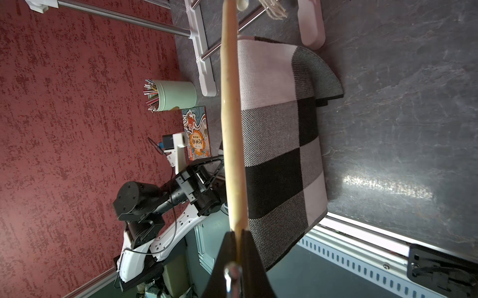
- How long is it, the mint-green cylindrical cup, in centimetres?
- Around 14.9 cm
